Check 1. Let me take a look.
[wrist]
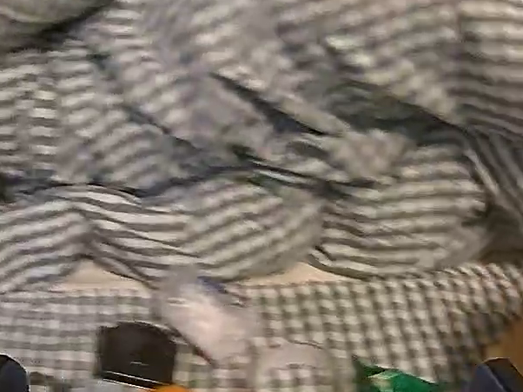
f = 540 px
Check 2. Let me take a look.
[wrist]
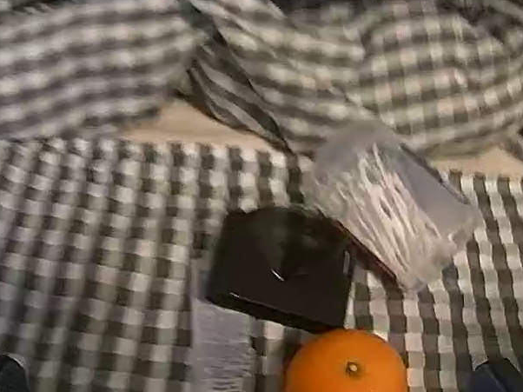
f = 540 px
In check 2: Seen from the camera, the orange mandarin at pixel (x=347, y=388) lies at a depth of 21.2 centimeters.
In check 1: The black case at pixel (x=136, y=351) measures 7.0 centimeters across.
